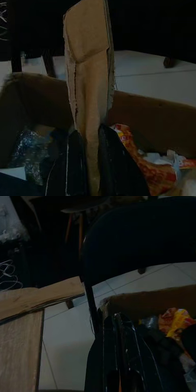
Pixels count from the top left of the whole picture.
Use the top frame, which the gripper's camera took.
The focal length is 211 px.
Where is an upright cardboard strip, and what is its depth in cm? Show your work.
Pixel: (89, 60)
Endpoints: (71, 109), (110, 107)
Apparent size = sqrt((110 - 71)^2 + (109 - 107)^2) = 39 px
Physical size ≈ 2.2 cm
Depth = focal length * physical size / apparent size = 211 * 2.2 / 39 = 11.9 cm
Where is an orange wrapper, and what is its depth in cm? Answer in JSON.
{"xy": [142, 162], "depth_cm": 33.0}
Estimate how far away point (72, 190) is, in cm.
6.7
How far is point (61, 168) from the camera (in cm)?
7.7
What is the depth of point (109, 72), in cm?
11.5
